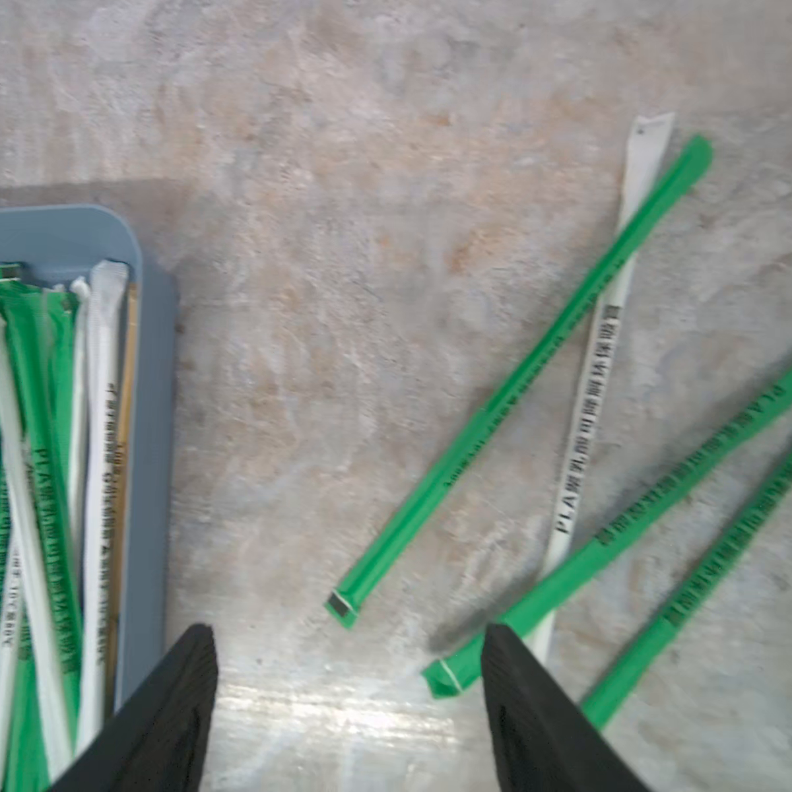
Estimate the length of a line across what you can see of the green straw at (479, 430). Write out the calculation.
True span ≈ 24.2 cm
Endpoints: (335, 616), (705, 141)
Span in the image = √((705 − 335)² + (616 − 141)²) = 602 px
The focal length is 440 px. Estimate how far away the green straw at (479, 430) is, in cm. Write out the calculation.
Distance = focal length × true span ÷ span in the image = 440 × 24.2 ÷ 602 = 17.7 cm
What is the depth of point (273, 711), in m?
0.19
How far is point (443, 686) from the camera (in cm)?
17.3
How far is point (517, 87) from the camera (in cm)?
20.6
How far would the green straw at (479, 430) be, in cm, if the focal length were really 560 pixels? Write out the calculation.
Distance = focal length × true span ÷ span in the image = 560 × 24.2 ÷ 602 = 22.5 cm
